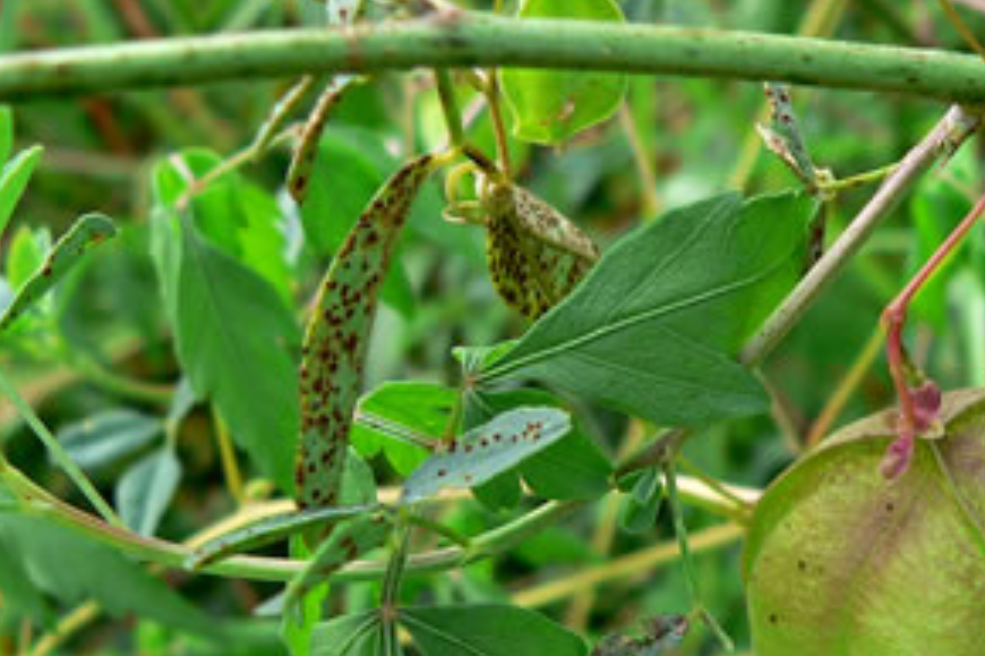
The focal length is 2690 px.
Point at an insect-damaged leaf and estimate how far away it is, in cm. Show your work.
Location: (348, 334)
Opposite edges: (300, 504), (405, 164)
Size in the image = √((405 - 300)² + (504 - 164)²) = 356 px
Real size ≈ 2.4 cm
Depth = focal length · real size / size in the image = 2690 · 2.4 / 356 = 18.1 cm
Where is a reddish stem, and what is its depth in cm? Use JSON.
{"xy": [898, 317], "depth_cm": 18.5}
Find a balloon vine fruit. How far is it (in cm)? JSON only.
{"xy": [966, 603], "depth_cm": 18.8}
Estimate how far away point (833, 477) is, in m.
0.195
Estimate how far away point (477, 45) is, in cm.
16.4
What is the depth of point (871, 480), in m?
0.193
